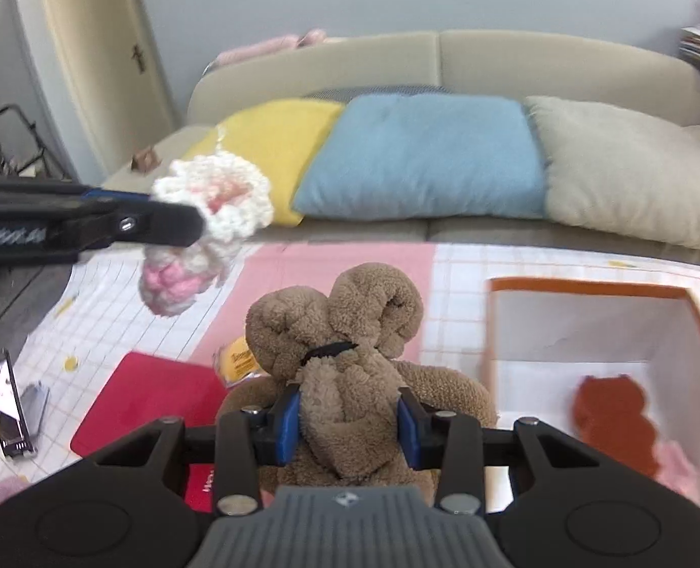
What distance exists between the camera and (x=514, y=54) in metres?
0.948

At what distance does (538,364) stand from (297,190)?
47.9 cm

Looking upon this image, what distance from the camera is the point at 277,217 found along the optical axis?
0.658 meters

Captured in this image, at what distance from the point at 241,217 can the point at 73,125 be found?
8.805 feet

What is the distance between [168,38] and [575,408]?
1.954 meters

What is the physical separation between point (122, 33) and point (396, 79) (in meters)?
2.551

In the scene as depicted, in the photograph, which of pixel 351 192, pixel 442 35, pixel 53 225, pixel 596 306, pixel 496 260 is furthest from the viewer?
pixel 442 35

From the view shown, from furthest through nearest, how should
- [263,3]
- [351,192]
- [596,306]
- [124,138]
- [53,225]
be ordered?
[124,138], [263,3], [351,192], [596,306], [53,225]

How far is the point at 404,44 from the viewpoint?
1055 mm

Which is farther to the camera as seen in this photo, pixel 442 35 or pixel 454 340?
pixel 442 35

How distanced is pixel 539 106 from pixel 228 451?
83.8 centimetres

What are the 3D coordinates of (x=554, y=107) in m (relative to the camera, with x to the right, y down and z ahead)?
(0.417, -0.371, 0.641)

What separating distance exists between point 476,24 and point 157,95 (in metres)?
2.693

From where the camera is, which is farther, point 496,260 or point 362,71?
point 362,71

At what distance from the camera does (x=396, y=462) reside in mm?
120

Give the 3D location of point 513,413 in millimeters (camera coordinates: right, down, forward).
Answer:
(161, 125, 335)

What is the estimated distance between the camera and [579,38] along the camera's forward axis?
0.877 m

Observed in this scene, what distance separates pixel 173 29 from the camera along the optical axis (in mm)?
1311

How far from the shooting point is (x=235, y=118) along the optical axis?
2.987 ft

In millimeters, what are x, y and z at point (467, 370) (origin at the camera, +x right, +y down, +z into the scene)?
(126, 92, 388)

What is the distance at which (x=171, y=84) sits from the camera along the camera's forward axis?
1526 mm

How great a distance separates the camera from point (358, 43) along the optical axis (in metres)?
1.111
